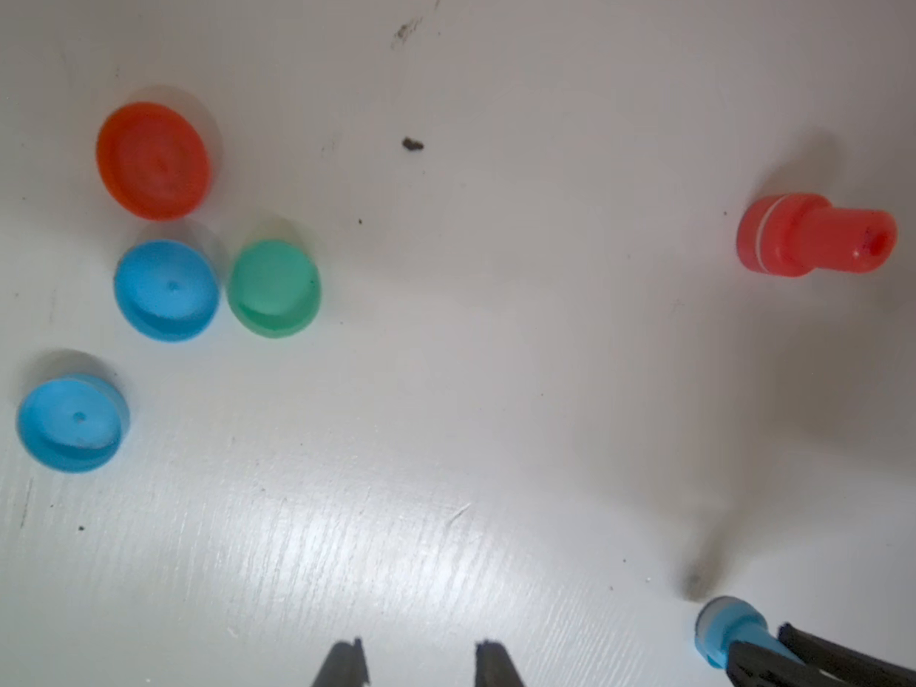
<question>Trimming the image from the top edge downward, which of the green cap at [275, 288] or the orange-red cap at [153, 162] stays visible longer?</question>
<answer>The green cap.</answer>
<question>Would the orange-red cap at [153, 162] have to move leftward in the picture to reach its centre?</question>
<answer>No.</answer>
